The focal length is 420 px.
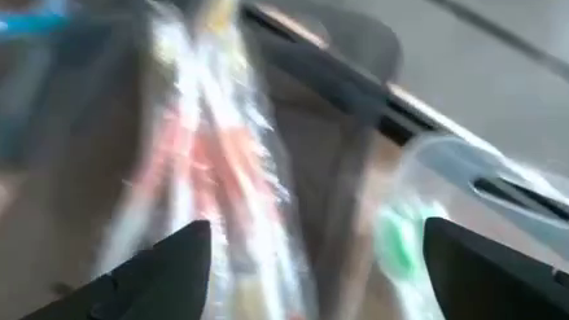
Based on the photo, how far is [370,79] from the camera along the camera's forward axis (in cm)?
25.2

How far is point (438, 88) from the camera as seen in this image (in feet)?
4.785

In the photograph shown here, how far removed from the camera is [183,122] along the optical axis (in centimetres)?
21.0

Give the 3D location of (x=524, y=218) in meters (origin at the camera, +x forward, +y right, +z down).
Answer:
(0.256, 0.147, 0.036)

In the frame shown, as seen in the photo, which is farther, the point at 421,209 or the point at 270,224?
the point at 421,209

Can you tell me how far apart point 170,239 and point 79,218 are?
179mm

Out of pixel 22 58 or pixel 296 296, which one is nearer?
pixel 296 296

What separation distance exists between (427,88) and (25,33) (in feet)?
4.466

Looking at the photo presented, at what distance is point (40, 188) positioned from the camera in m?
0.249

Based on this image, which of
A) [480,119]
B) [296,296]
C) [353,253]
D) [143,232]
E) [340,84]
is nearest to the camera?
[296,296]

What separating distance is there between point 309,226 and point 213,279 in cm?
9.1

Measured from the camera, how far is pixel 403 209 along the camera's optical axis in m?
0.213

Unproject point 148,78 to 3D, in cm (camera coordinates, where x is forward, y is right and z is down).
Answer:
(21.8, -7.0, -4.2)

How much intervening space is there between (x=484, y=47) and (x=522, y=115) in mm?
320

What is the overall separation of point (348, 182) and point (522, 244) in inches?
4.47

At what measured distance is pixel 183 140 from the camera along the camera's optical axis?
0.680 ft

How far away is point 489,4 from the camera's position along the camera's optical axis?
1718 mm

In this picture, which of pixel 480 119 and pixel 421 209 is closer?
pixel 421 209

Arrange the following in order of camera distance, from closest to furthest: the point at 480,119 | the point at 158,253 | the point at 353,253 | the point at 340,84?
the point at 158,253
the point at 353,253
the point at 340,84
the point at 480,119

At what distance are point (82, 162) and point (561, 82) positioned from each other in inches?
68.95

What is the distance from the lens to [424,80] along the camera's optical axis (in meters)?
1.469

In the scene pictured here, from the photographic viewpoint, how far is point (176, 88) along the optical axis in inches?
8.40

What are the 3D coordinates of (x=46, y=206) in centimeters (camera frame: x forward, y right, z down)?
(24.4, -13.9, 2.7)
